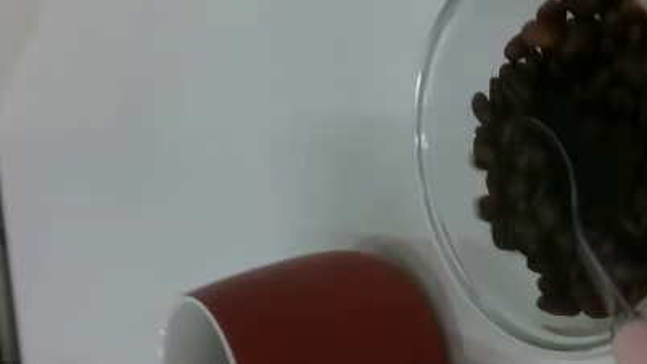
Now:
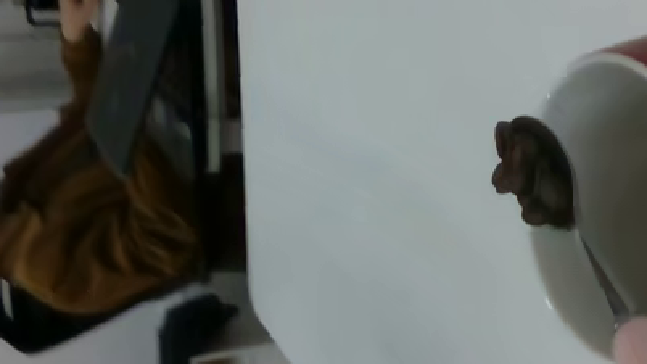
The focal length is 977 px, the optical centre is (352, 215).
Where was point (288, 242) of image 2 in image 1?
out of view
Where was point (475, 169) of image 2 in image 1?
out of view
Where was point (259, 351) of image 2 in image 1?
out of view
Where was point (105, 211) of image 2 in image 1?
out of view
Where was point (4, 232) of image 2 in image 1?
out of view
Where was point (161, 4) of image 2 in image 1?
out of view
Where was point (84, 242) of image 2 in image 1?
out of view
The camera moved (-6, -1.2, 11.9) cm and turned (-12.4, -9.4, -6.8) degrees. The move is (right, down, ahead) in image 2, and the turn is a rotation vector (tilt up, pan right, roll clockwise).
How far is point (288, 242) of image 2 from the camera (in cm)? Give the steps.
In image 1: out of view, so can't triangulate
Depth by eye ≈ 78.2 cm
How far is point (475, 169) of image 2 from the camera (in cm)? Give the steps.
In image 1: out of view, so can't triangulate
Depth by eye ≈ 48.0 cm
